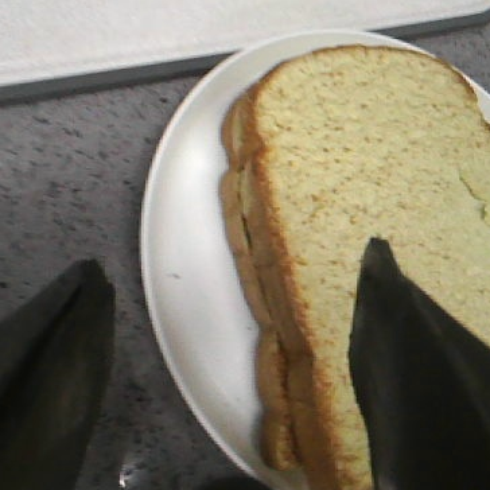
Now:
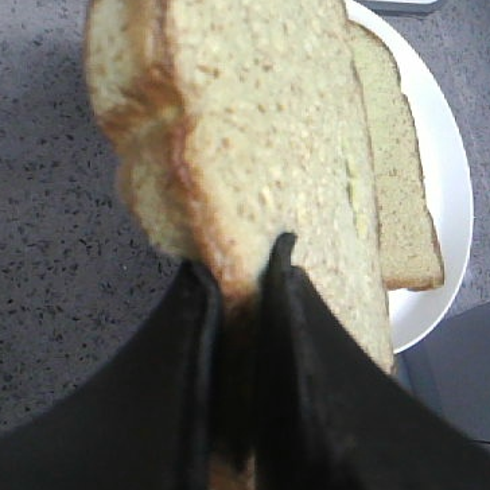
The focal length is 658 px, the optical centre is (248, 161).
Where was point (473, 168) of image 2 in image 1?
out of view
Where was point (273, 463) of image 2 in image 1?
on the gripper
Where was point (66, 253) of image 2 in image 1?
hidden
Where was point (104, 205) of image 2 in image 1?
hidden
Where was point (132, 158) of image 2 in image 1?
moved
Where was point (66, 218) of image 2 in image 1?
hidden
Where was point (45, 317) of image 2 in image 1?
out of view
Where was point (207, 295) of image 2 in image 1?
on the gripper
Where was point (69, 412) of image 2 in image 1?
on the gripper
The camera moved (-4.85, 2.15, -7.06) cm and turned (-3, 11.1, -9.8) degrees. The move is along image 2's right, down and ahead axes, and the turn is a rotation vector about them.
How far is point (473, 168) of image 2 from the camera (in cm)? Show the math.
In image 1: out of view, so can't triangulate
Depth by eye ≈ 41.0 cm
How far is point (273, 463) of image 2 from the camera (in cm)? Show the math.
In image 1: it moves with the camera, so can't triangulate
Depth by eye ≈ 8.8 cm
